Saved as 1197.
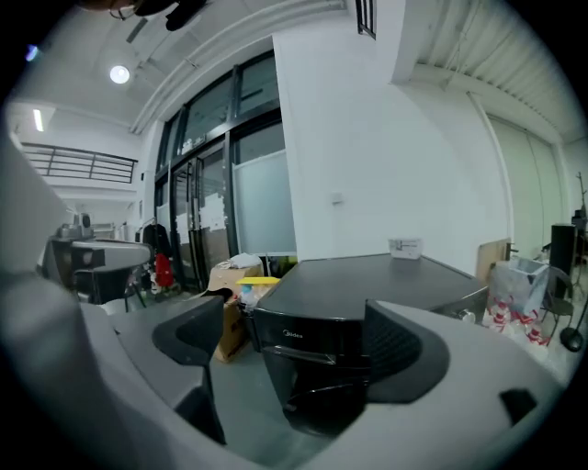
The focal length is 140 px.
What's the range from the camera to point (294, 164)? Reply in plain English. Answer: Roughly 3.7 feet from the viewpoint.
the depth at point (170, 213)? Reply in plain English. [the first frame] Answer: About 7.1 feet.
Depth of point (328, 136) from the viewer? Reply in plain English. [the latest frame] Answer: It's roughly 3.4 feet from the lens.
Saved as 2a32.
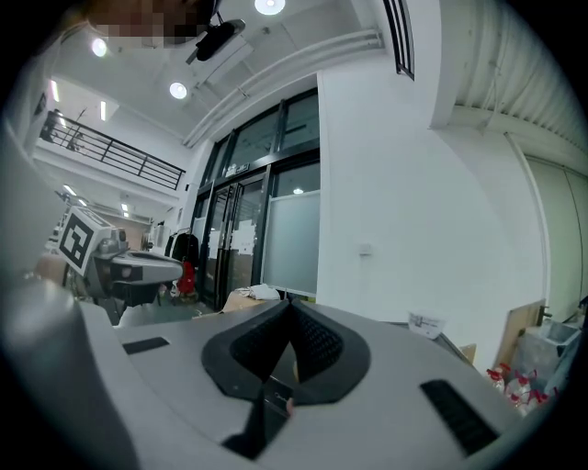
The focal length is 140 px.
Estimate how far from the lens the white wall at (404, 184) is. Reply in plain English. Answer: About 3.0 feet from the camera.
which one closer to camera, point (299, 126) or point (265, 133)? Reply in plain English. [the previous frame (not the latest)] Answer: Point (299, 126) is closest.
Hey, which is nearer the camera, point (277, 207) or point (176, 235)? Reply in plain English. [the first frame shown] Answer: Point (277, 207) is in front.
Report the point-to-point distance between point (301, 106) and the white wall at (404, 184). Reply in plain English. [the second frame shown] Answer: Best guess: 9.1 feet.
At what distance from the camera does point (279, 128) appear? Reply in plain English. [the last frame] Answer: That's 7.6 feet.
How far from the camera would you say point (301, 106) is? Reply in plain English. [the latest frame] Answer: Depth: 7.7 feet.
